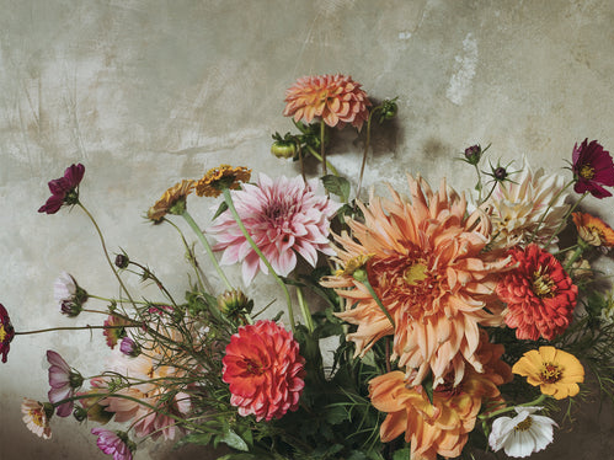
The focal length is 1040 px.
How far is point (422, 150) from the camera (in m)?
1.16
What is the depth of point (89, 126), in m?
1.18
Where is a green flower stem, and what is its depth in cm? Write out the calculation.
Location: (261, 256)
Edge pixels: (223, 190), (295, 329)
Size in the image = sqrt((295 - 223)^2 + (329 - 190)^2) = 157 px
Real size: about 14.9 cm
Distance = focal length * real size / size in the image = 1040 * 14.9 / 157 = 98.7 cm
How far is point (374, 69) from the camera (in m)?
1.15
